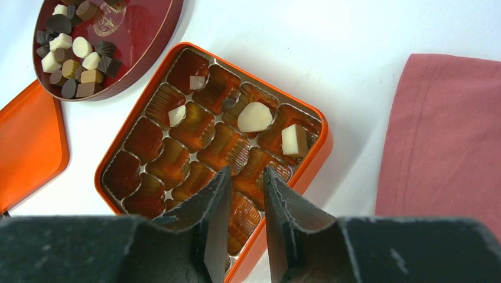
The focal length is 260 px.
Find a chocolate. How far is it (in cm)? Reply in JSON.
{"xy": [109, 66], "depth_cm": 35.9}
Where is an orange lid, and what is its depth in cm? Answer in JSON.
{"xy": [33, 144], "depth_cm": 40.9}
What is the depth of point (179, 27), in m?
0.345
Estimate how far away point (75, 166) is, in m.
0.370
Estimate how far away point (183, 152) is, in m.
0.270
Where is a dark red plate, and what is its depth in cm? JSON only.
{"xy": [134, 23], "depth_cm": 37.6}
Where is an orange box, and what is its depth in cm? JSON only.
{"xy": [162, 161], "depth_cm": 26.9}
